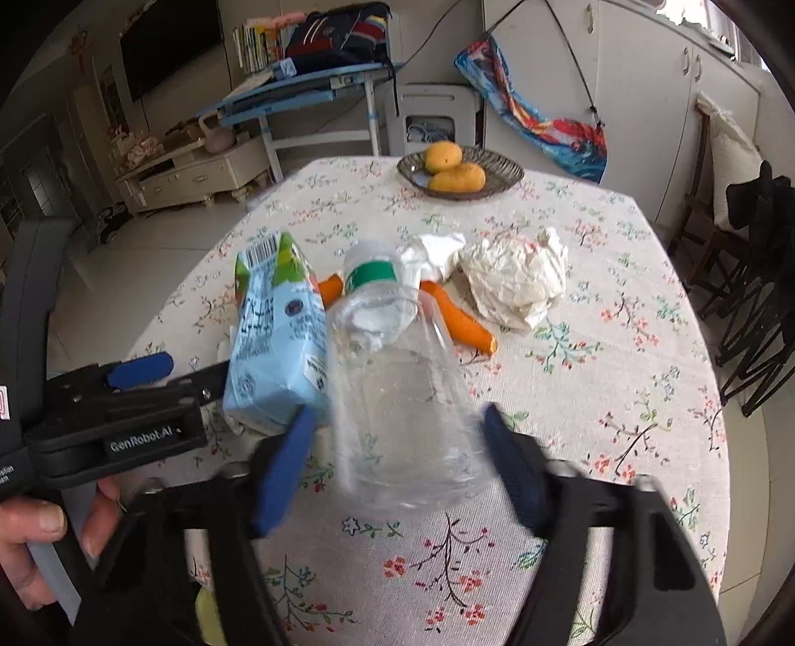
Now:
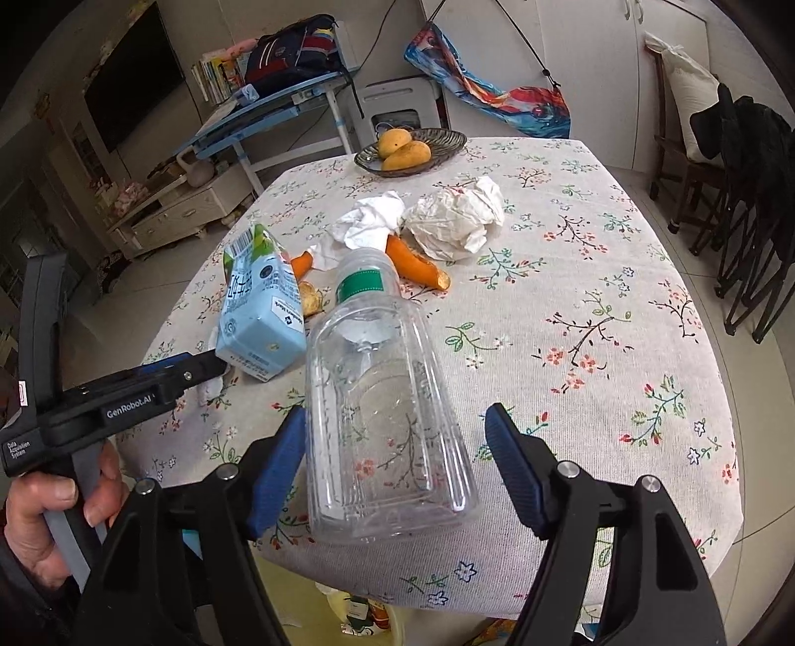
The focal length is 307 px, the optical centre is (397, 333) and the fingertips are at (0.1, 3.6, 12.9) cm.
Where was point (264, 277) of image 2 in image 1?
[291, 314]
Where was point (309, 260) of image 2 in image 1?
[338, 286]
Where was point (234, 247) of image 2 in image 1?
[251, 255]
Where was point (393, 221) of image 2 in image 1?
[445, 258]
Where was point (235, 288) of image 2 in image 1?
[251, 319]
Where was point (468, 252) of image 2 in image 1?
[527, 325]
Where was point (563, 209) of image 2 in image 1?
[619, 284]
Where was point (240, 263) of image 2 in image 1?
[257, 279]
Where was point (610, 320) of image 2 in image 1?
[654, 428]
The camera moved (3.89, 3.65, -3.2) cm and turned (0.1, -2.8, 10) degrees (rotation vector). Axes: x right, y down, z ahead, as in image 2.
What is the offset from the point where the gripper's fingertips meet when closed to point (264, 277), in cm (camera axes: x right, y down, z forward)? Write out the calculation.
Match in image 1: (291, 314)
Lens distortion: too large to triangulate
Depth ~ 18.4 cm
Right of the camera ~ -8.7 cm
Down from the camera ~ -3.7 cm
Offset = (right, down, depth) - fingertips = (-8.7, -3.7, 18.4) - (0.1, 3.6, 12.9) = (-8.8, -7.3, 5.5) cm
Between the fingers? no
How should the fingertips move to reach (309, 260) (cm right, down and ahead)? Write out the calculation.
Match in image 1: (338, 286)
Lens distortion: too large to triangulate
Depth ~ 24.8 cm
Right of the camera ~ -7.5 cm
Down from the camera ~ -6.2 cm
Offset = (right, down, depth) - fingertips = (-7.5, -6.2, 24.8) - (0.1, 3.6, 12.9) = (-7.6, -9.8, 11.9) cm
Between the fingers? no
